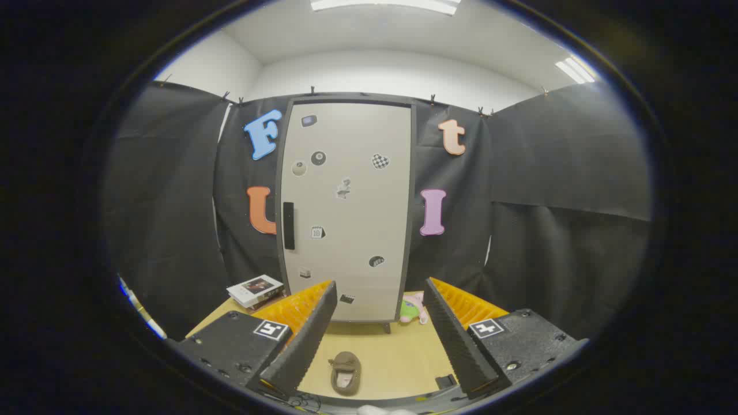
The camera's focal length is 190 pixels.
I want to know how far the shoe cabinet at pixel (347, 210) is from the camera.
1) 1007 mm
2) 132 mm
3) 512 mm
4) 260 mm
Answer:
3) 512 mm
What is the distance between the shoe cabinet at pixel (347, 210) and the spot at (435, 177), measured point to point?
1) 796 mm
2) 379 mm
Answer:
1) 796 mm
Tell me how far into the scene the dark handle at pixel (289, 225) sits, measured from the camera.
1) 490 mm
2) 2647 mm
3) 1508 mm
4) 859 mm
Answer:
1) 490 mm
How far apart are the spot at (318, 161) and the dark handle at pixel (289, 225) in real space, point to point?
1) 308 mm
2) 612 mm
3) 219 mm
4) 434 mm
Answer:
3) 219 mm
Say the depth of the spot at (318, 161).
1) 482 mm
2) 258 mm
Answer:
1) 482 mm
